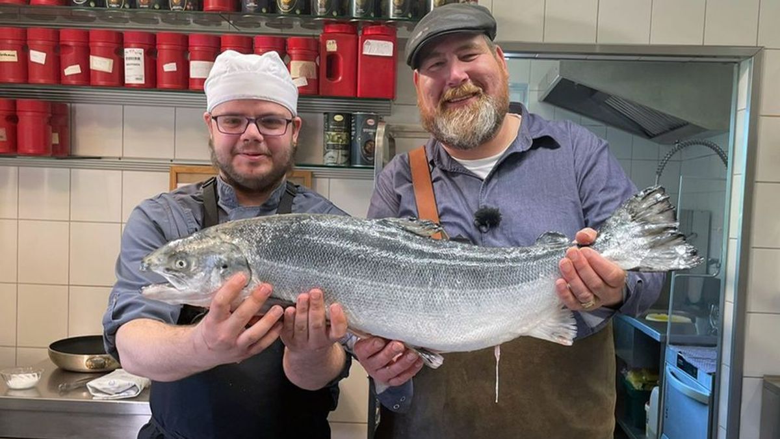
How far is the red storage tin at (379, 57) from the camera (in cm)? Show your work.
Edges: (378, 24), (375, 98)
Physical span ~ 33.6 cm
Span in the image = sqrt((378 - 375)**2 + (98 - 24)**2) = 74 px
Focal length ~ 640 px
Distance = focal length * physical span / span in the image = 640 * 33.6 / 74 = 290.6 cm
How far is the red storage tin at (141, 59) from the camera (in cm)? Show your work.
Edges: (139, 31), (139, 87)
Physical span ~ 26.0 cm
Span in the image = 87 - 31 = 56 px
Distance = focal length * physical span / span in the image = 640 * 26.0 / 56 = 297.1 cm
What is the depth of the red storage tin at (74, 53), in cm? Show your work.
Edges: (74, 28), (74, 85)
Physical span ~ 26.4 cm
Span in the image = 85 - 28 = 57 px
Distance = focal length * physical span / span in the image = 640 * 26.4 / 57 = 296.4 cm
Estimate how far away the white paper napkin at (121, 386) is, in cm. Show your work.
Edges: (87, 389), (149, 380)
Physical span ~ 26.5 cm
Span in the image = sqrt((149 - 87)**2 + (389 - 380)**2) = 63 px
Distance = focal length * physical span / span in the image = 640 * 26.5 / 63 = 269.2 cm
